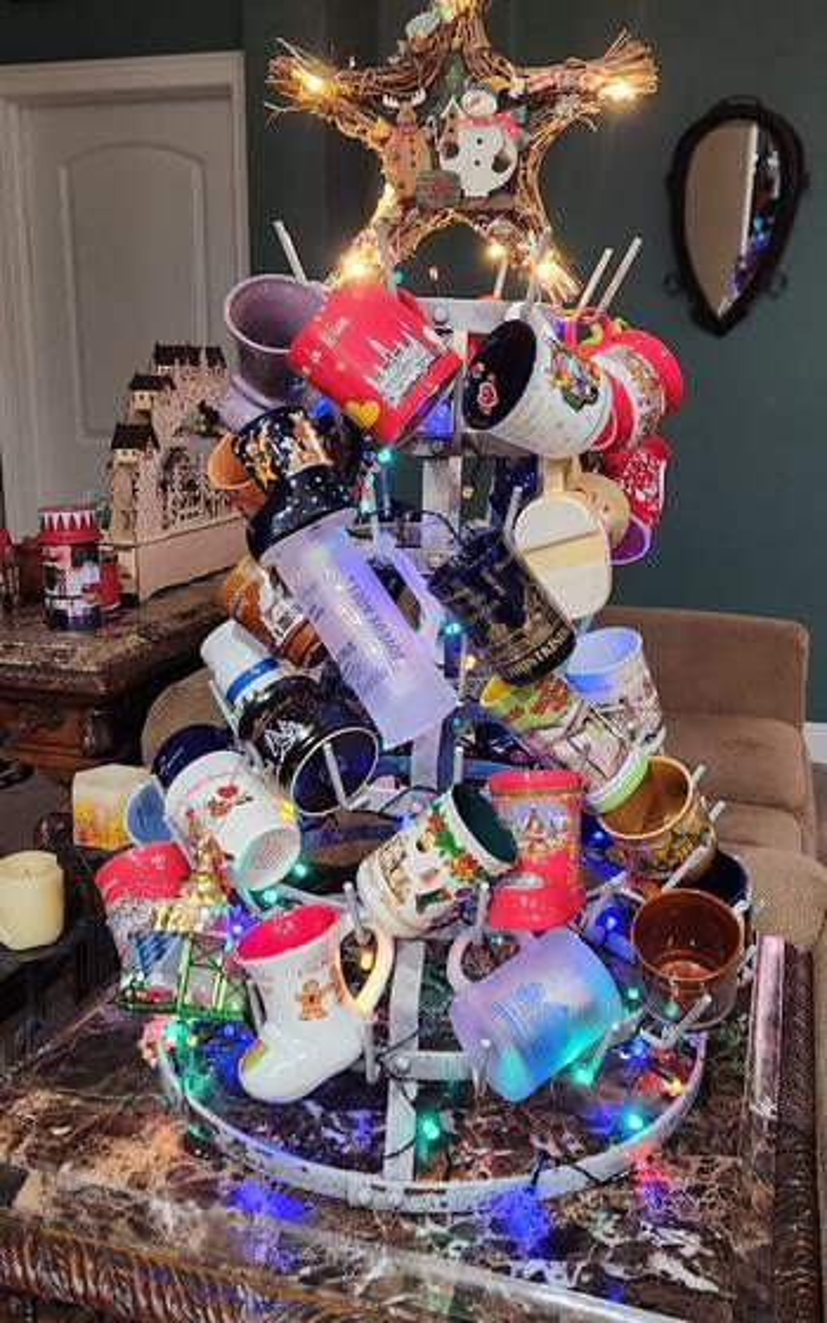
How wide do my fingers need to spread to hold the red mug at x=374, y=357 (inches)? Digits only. 3.2
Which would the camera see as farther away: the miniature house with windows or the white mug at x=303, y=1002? miniature house with windows
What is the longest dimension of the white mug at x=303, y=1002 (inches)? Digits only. 5.1
